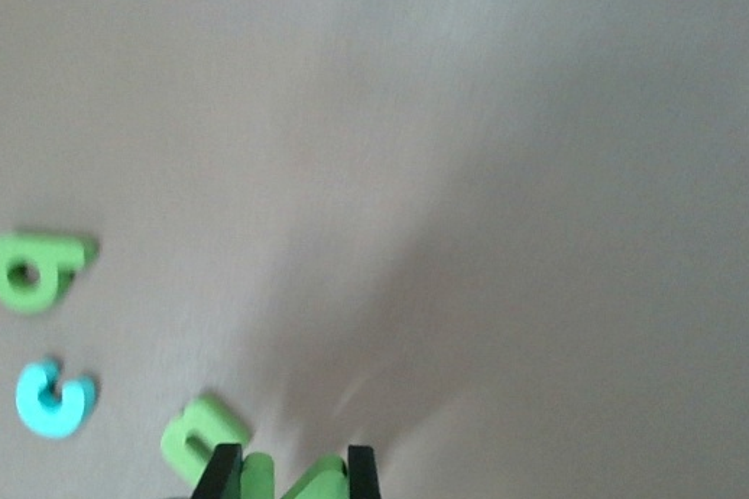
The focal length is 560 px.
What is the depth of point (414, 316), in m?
0.18
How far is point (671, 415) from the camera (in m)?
0.18
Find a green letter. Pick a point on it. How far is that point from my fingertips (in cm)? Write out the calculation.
Where the fingertips would meet: pixel (293, 494), depth ≈ 16.4 cm
Green letter: pixel (36, 265), depth ≈ 18.4 cm
Forward = object depth − fingertip depth = 18.4 − 16.4 = 2.0 cm
Right of the fingertips ≈ -8.6 cm
Down from the fingertips ≈ -6.8 cm
Total distance = √(forward² + right² + down²) = √(2.0² + (-8.6)² + (-6.8)²) = 11.1 cm
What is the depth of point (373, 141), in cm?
17.8
